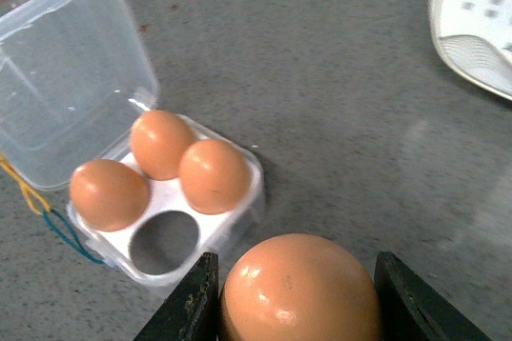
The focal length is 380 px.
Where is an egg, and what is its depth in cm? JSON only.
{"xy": [299, 331], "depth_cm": 7.9}
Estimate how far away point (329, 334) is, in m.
0.079
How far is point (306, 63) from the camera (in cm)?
34.5
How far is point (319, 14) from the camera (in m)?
0.390
